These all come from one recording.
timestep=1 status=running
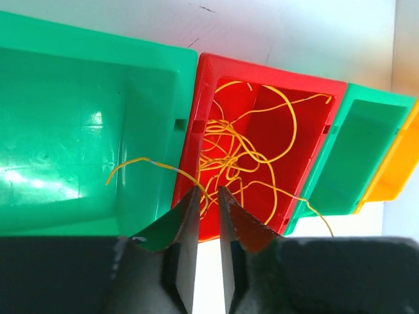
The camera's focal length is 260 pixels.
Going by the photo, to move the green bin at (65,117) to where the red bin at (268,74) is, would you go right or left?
Right.
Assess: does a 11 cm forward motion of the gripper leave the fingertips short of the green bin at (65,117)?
No.
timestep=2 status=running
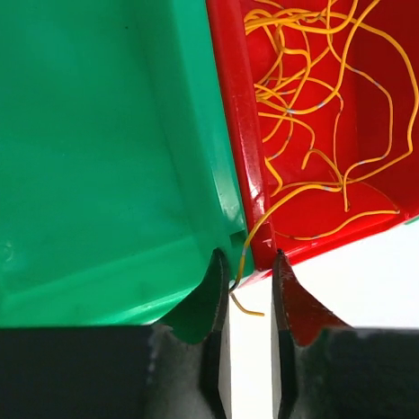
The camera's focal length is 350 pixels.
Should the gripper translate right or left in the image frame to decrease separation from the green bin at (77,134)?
Left.
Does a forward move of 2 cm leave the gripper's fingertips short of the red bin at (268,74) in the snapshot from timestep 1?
Yes.
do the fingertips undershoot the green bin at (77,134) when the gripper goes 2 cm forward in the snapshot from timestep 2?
Yes.
